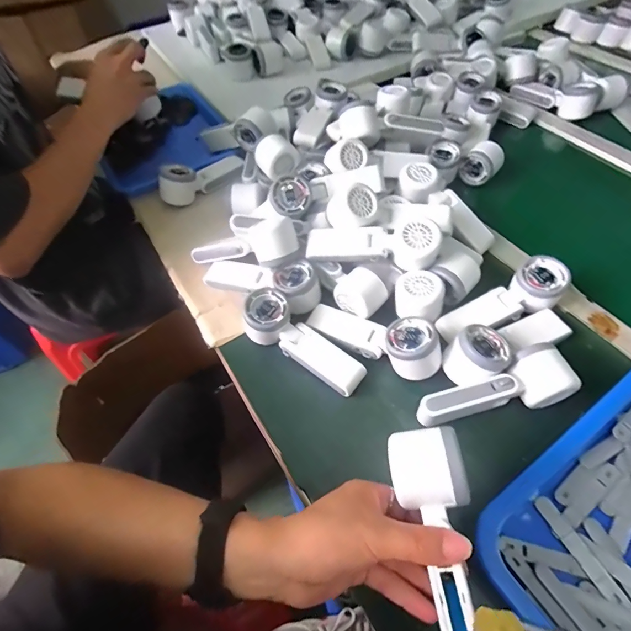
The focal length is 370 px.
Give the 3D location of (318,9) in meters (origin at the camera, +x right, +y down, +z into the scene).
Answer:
(0.007, -0.832, 1.014)

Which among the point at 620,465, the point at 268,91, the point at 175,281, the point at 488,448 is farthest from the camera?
the point at 268,91

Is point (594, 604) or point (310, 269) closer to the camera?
point (594, 604)

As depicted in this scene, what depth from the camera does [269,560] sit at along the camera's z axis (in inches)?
10.08

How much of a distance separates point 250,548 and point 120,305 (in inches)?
25.18

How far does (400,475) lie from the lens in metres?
0.292

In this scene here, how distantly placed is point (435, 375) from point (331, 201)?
0.874ft

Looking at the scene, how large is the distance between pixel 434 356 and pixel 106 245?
73.0cm

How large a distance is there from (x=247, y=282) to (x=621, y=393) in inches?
17.83

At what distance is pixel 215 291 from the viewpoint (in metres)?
0.539

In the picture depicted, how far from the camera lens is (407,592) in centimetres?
28.0

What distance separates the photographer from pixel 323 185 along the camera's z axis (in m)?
0.533

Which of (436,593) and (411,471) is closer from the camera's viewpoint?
(436,593)

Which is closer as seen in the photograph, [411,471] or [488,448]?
[411,471]

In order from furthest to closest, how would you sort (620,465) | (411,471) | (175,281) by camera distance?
(175,281), (620,465), (411,471)

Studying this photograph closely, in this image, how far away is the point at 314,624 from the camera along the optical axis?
53.2cm

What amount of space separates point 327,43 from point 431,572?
1.022 m

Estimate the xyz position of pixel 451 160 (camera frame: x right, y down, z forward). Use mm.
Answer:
(226, -258, 624)

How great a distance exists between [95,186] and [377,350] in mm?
785

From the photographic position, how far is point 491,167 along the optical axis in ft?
2.061

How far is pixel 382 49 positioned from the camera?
0.887 m

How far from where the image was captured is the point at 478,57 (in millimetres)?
842

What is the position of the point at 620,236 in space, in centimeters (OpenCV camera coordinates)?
(64.5, -16.7, 79.9)
